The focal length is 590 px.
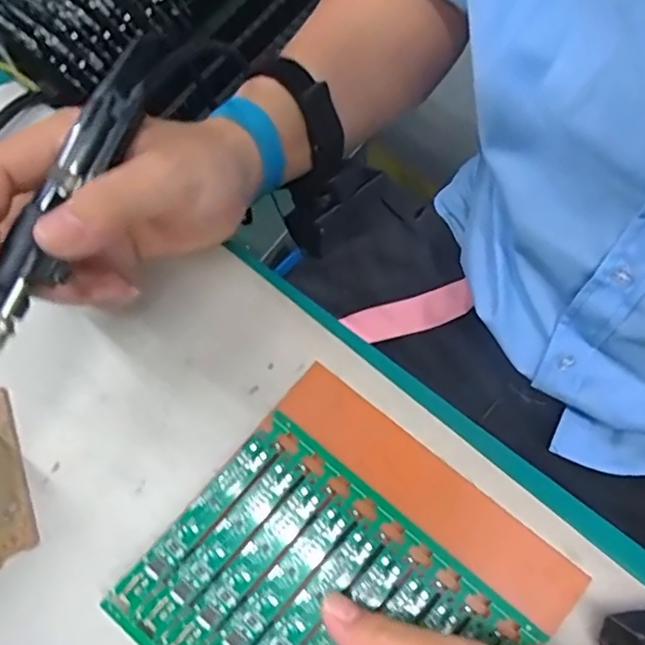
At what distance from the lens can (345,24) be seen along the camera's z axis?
37.9cm

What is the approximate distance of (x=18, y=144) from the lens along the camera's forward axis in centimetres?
26.7

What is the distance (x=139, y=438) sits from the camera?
0.31m

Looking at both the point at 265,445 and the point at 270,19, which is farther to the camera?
the point at 270,19

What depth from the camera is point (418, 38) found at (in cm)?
38.8

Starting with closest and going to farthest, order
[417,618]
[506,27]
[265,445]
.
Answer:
[417,618]
[265,445]
[506,27]

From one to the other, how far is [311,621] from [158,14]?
669mm

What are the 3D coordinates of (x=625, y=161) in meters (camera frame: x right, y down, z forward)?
(0.164, -0.085, 0.322)

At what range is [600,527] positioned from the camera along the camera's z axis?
0.27 m

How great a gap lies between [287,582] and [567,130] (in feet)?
0.94

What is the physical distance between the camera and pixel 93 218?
0.825ft

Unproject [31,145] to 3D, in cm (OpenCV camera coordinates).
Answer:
(-11.9, -7.1, 26.9)

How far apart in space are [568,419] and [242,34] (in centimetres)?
56.5

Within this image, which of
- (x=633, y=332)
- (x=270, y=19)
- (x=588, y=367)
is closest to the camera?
(x=633, y=332)

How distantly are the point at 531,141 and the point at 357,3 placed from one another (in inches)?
5.27

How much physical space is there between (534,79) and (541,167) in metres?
0.05

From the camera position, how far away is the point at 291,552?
268mm

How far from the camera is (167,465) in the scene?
30.3cm

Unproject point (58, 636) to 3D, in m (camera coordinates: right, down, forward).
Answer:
(-0.127, 0.151, 0.277)

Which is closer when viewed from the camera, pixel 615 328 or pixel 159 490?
pixel 159 490

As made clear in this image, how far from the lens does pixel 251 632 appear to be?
0.26 metres

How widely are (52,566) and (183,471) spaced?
77mm

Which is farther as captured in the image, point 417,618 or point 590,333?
point 590,333
